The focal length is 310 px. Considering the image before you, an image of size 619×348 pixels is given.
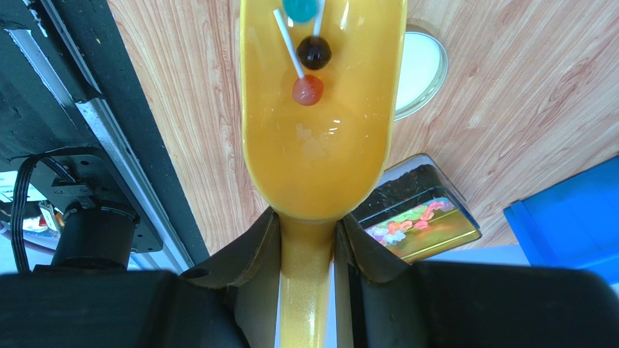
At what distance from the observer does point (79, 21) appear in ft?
0.662

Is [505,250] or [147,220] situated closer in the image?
[147,220]

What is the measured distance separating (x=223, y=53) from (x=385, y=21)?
0.138m

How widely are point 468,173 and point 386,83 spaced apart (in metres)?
0.320

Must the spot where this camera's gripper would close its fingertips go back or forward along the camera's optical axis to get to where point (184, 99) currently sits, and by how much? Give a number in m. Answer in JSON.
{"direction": "forward", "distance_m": 0.090}

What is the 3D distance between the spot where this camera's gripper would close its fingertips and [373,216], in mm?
207

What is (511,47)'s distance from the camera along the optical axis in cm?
24.1

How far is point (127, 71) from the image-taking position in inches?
9.20

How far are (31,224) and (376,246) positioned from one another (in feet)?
1.340

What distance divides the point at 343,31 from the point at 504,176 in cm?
37.9

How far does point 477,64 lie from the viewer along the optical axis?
9.88 inches

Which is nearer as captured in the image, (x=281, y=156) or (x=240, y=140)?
(x=281, y=156)

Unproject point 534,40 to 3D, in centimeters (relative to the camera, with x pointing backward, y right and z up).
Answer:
(-23.9, 17.7, 10.3)

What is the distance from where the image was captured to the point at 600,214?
38.6 cm

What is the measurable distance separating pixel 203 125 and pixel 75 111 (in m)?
0.093

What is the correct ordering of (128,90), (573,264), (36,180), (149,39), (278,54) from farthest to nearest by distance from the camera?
(573,264), (36,180), (128,90), (149,39), (278,54)

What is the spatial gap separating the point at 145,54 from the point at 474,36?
0.234m

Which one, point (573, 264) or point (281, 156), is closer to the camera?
point (281, 156)

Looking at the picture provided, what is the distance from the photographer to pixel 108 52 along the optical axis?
0.723 ft

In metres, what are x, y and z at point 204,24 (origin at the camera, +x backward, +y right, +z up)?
(-0.196, -0.064, 0.094)

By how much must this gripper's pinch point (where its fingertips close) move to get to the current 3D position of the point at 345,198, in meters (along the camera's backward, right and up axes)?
(0.027, 0.016, 0.007)

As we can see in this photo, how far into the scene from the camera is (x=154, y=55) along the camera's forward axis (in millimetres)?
208

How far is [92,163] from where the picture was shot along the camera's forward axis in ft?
0.909

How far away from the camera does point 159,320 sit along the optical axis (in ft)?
0.109

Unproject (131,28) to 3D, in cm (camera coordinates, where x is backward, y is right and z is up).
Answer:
(-19.2, -10.8, 9.0)

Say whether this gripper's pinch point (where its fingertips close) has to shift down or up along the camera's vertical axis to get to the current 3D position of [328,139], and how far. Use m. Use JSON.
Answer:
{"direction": "up", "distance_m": 0.030}

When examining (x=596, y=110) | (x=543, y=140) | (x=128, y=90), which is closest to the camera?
(x=128, y=90)
